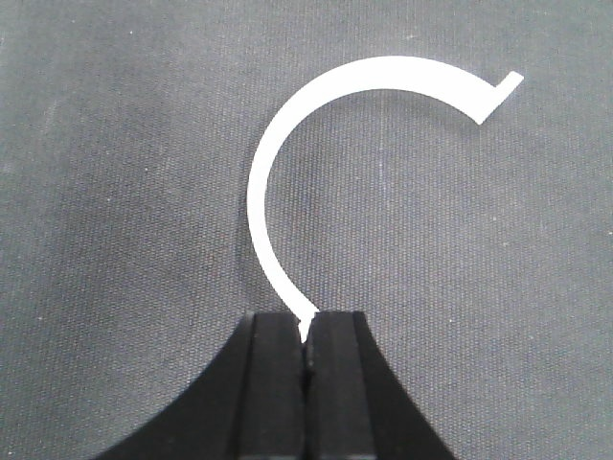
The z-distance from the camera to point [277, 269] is 253 mm.
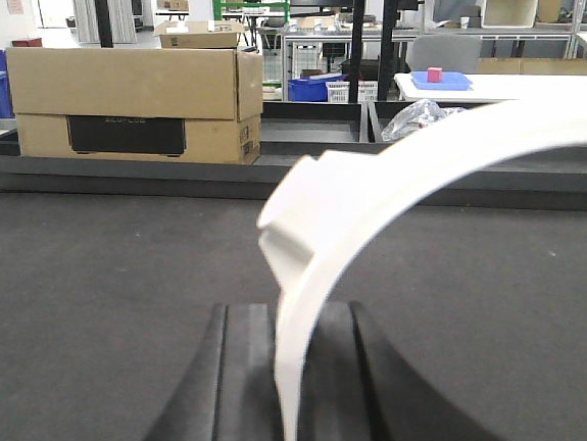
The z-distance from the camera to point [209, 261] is 803 mm.
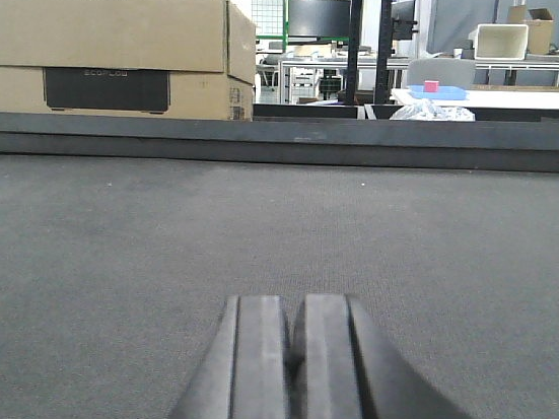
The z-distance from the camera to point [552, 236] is 604 mm.
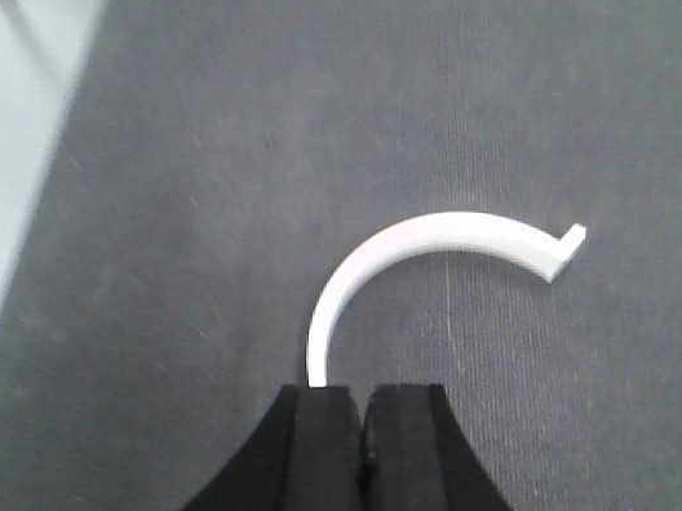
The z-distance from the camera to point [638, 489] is 314 mm.
